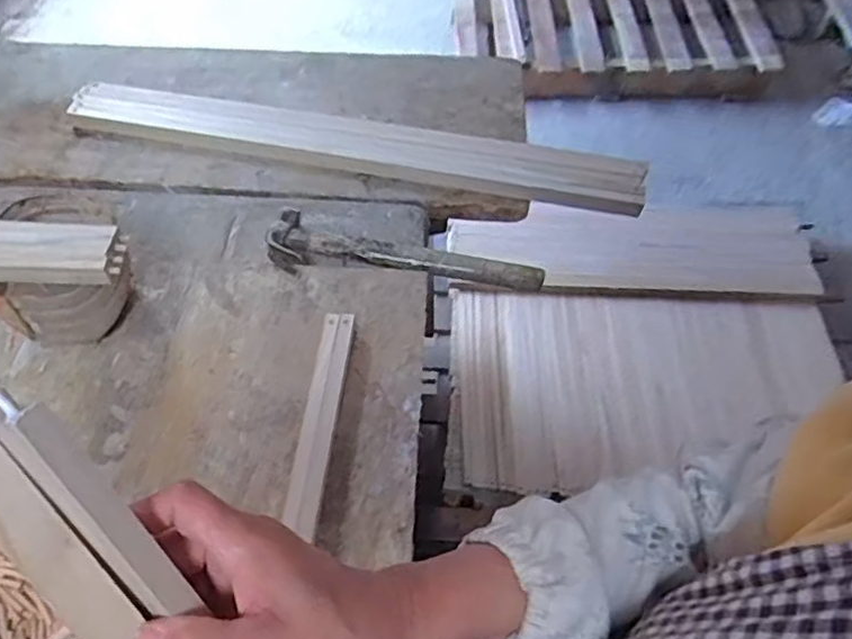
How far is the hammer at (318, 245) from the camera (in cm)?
84.3
